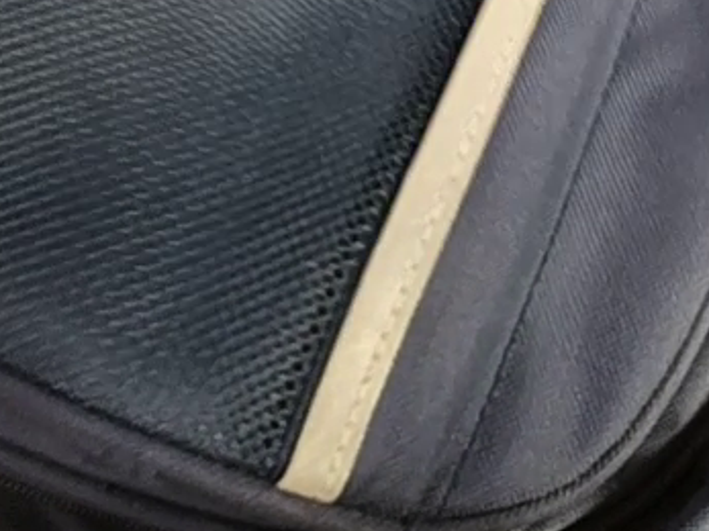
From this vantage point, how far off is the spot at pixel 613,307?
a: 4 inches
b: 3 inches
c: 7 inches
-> a: 4 inches
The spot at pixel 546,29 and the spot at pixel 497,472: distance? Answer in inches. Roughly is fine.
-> 3 inches
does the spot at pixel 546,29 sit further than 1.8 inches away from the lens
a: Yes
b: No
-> a: Yes
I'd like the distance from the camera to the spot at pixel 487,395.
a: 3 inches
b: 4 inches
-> b: 4 inches
